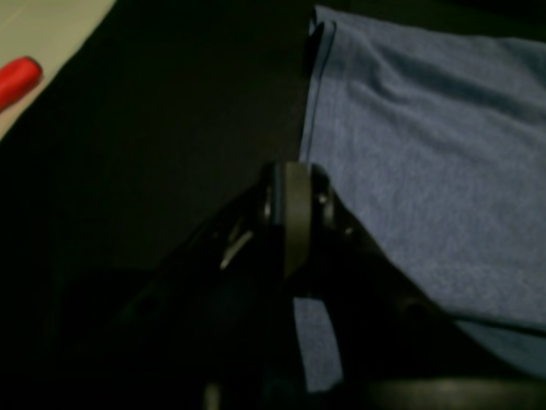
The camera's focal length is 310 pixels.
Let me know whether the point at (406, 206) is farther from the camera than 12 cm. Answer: yes
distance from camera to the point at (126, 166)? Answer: Roughly 19.9 cm from the viewpoint.
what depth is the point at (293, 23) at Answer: 29.9 cm from the camera.
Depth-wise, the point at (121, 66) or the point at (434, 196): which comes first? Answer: Closer: the point at (434, 196)
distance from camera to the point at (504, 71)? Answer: Close to 28.4 cm.
